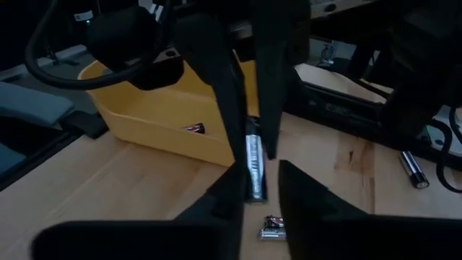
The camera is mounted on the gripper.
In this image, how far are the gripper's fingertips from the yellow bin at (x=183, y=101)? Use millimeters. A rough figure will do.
260 mm

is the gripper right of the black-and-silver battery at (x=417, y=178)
no

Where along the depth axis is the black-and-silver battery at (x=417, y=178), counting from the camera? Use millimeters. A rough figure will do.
269 mm

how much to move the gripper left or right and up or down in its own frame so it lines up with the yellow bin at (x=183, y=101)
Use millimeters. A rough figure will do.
left: 83 mm and down: 26 mm

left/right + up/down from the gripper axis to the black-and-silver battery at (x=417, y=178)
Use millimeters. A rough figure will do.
right: 202 mm and down: 90 mm

